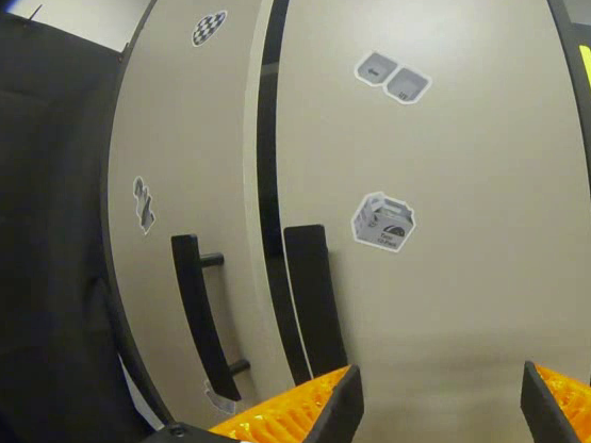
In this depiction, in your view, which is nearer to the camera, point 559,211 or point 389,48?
point 559,211

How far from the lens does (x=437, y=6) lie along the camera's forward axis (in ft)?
0.716

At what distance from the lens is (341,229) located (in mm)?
240

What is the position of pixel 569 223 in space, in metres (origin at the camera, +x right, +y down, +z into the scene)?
(0.195, 0.001, 0.186)

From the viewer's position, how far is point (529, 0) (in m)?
0.190

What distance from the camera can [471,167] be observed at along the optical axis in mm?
210

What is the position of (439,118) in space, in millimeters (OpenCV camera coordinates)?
(98, -85, 217)

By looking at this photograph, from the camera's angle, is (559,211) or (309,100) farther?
(309,100)

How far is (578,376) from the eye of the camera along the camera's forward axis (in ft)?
0.598

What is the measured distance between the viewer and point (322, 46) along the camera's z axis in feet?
0.810

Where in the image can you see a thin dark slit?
[267,154]

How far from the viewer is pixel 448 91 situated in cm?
21.4

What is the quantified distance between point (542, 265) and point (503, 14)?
0.247 meters

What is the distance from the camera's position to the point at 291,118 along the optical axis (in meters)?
0.251

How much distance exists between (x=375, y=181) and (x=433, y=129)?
6.0 cm

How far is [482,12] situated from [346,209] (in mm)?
223
